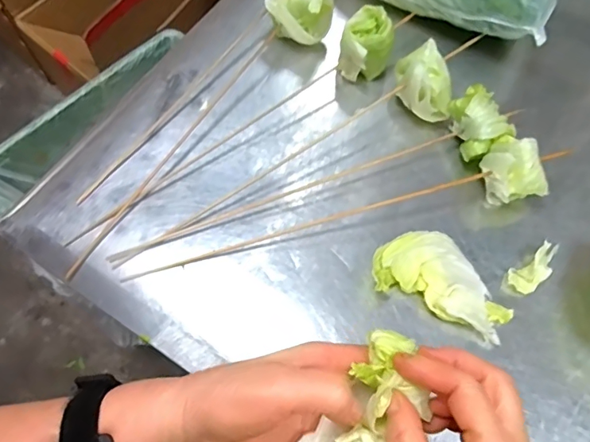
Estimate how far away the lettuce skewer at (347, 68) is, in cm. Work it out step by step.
Opposite edges: (87, 252), (414, 14)
True size ≈ 36.6 cm
Apparent size = √((414 - 87)² + (252 - 14)²) = 404 px
Focal length ≈ 480 px
Distance from the camera = focal length × true size / apparent size = 480 × 36.6 / 404 = 43.5 cm
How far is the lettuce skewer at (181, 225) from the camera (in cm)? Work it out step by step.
Opposite edges: (119, 261), (482, 33)
True size ≈ 37.7 cm
Apparent size = √((482 - 119)² + (261 - 33)²) = 429 px
Distance from the camera = focal length × true size / apparent size = 480 × 37.7 / 429 = 42.2 cm
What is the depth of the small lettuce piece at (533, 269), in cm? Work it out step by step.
Opposite edges: (508, 285), (558, 244)
True size ≈ 5.4 cm
Apparent size = √((558 - 508)² + (285 - 244)²) = 65 px
Distance from the camera = focal length × true size / apparent size = 480 × 5.4 / 65 = 39.9 cm
